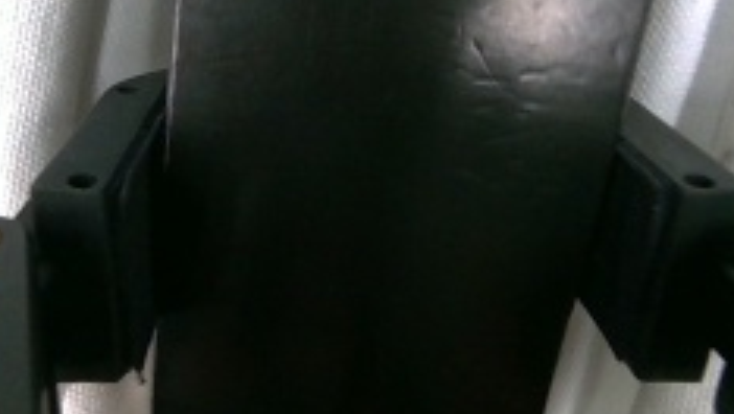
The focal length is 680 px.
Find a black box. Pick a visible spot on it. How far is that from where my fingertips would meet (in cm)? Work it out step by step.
Where the fingertips would meet: pixel (377, 134), depth ≈ 11.2 cm
Black box: pixel (406, 61), depth ≈ 7.2 cm
Ahead = object depth − fingertip depth = 7.2 − 11.2 = -4.0 cm
Right of the fingertips ≈ 0.0 cm
Down from the fingertips ≈ -0.8 cm
Total distance = √(ahead² + right² + down²) = √((-4.0)² + 0.0² + (-0.8)²) = 4.1 cm
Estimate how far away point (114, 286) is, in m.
0.074
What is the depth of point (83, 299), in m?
0.074
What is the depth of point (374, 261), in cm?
7.8
